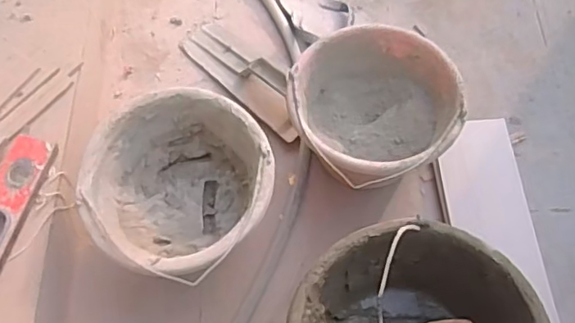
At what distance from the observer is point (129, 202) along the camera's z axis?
795 mm

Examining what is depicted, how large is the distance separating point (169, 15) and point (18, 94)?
0.315 metres

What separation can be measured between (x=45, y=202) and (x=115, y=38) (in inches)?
13.97

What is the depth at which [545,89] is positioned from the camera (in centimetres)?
94.1

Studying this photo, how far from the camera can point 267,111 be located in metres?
0.912

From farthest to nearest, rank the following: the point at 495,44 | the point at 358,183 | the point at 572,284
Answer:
the point at 495,44 → the point at 572,284 → the point at 358,183

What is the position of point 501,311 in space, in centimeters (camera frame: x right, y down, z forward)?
(24.0, 16.8, 62.4)

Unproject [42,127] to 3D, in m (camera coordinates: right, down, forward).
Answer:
(-0.360, -0.050, 0.818)

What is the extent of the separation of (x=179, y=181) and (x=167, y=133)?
78 mm

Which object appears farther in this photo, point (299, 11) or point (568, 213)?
point (299, 11)

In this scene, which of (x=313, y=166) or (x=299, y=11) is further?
(x=299, y=11)

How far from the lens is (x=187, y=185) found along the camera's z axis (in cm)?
84.3

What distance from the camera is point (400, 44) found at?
82.5cm

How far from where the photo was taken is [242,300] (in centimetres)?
83.6

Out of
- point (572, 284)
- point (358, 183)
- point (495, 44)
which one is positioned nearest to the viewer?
point (358, 183)

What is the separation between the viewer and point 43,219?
76.5 cm

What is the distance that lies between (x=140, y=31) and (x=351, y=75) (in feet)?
1.292

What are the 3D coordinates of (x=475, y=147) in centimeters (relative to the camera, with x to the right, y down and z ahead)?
(28.8, -2.2, 85.4)

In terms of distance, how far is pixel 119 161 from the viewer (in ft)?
2.560

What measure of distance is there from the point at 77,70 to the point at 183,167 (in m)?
0.226

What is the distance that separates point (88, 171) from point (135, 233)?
108 millimetres

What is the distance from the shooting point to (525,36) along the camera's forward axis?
38.60 inches

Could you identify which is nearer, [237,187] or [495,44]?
[237,187]
